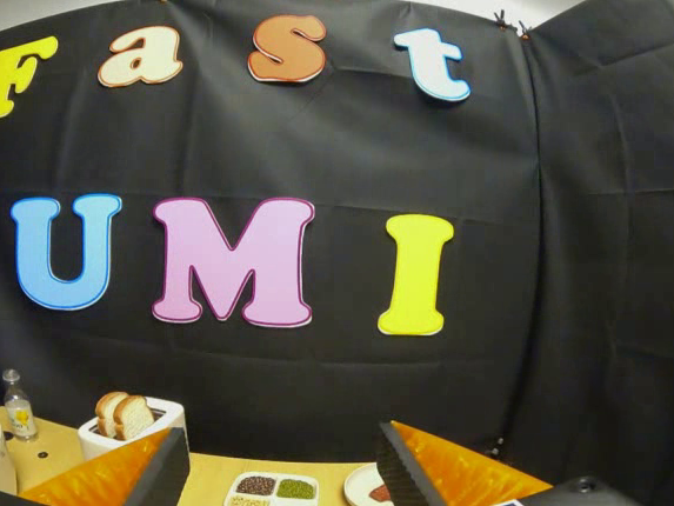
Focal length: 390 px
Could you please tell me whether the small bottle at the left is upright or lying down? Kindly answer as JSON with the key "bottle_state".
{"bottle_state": "upright"}

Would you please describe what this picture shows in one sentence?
A gripper with two orange-faced fingers is held over a table with food items on it, in front of a black backdrop decorated with large colourful letters.

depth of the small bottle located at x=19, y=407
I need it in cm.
51.4 cm

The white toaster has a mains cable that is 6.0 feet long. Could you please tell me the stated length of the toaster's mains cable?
The toaster's mains cable is stated to be 6.0 feet long.

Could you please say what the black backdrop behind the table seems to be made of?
Fabric or a similar sheet

